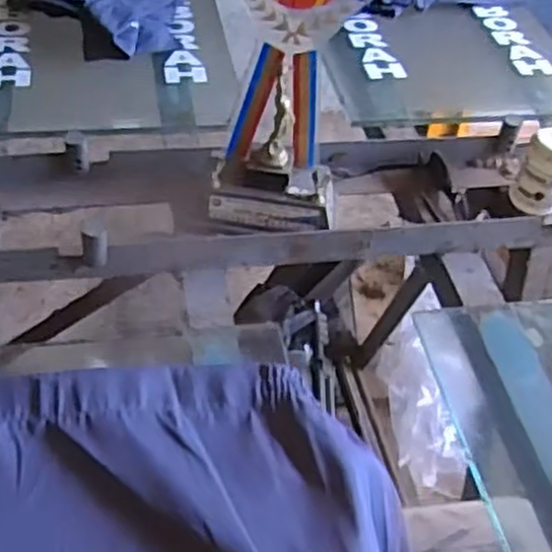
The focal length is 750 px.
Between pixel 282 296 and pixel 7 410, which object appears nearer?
pixel 7 410

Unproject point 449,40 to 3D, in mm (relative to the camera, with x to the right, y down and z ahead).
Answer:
(286, -390, 1223)

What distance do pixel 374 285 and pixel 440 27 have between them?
1.003 m

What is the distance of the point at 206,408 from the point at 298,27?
392 mm

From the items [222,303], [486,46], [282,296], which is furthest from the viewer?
[282,296]

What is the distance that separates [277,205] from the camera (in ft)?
2.812

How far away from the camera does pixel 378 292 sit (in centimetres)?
213.9

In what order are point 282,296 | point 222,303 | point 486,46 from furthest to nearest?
point 282,296
point 486,46
point 222,303

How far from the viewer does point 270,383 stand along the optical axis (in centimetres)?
72.4

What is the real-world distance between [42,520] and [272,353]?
0.268 meters

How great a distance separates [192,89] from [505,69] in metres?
0.510

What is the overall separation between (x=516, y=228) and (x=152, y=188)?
441 millimetres

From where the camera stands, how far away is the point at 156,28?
3.672 feet

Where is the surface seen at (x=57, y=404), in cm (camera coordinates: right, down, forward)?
(-20.0, 11.6, 68.6)

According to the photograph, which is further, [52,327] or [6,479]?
[52,327]

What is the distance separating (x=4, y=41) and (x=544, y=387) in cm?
88.8

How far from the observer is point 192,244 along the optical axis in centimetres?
83.2

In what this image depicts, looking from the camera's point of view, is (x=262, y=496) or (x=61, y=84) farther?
(x=61, y=84)

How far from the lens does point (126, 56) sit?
1071 millimetres

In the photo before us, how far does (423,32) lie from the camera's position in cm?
122.6

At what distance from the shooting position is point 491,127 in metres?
0.972

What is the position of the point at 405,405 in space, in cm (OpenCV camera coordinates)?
(27.2, 27.0, 161.0)

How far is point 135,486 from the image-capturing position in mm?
639
